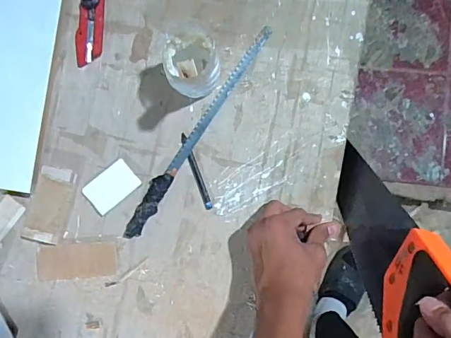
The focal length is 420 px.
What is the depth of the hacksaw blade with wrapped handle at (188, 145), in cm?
52.9
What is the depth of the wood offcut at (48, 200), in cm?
52.4
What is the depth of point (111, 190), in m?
0.53
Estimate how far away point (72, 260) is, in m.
0.53
